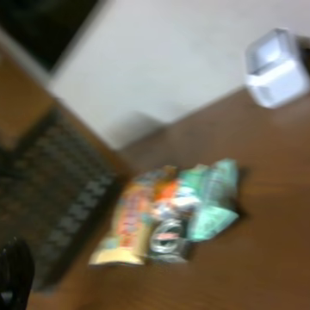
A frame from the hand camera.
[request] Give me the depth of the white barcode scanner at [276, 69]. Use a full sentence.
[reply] The white barcode scanner at [276, 69] is at a depth of 45.1 cm.
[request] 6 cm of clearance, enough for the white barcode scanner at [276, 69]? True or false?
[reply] False
